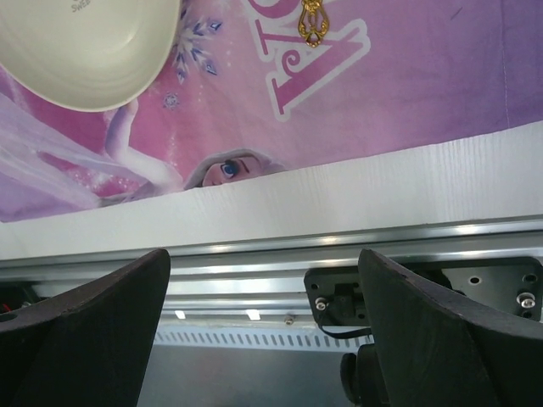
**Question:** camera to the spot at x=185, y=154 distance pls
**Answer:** 30cm

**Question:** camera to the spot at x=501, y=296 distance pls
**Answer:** 29cm

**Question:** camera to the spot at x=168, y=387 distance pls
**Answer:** 51cm

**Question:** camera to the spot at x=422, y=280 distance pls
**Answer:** 11cm

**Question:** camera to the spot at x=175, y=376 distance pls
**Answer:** 49cm

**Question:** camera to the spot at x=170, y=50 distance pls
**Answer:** 23cm

